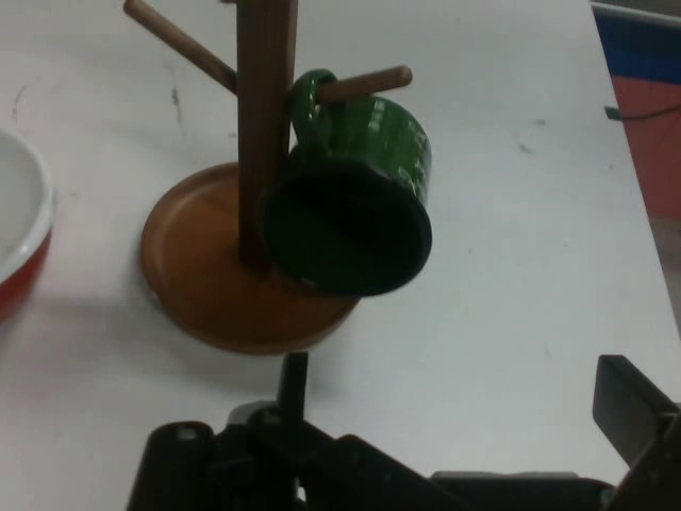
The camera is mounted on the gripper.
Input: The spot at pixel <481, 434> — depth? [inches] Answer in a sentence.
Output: Looking through the camera, the spot at pixel <481, 434> is about 15.0 in away.
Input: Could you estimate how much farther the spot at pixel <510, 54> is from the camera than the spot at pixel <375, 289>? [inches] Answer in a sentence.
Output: Relative to the spot at pixel <375, 289>, the spot at pixel <510, 54> is further back by 10.5 in.
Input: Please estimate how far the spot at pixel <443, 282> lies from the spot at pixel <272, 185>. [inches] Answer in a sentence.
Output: The distance from the spot at pixel <443, 282> to the spot at pixel <272, 185> is 6.8 in.
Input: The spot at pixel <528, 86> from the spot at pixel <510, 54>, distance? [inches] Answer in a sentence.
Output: Between the spot at pixel <528, 86> and the spot at pixel <510, 54>, the distance is 1.9 in.
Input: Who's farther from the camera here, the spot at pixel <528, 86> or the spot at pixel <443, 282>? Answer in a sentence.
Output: Checking the spot at pixel <528, 86> against the spot at pixel <443, 282>, the farther from the camera turns out to be the spot at pixel <528, 86>.
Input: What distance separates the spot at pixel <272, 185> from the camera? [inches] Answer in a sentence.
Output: The camera is separated from the spot at pixel <272, 185> by 12.4 in.
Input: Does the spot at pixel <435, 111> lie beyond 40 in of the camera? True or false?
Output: False.
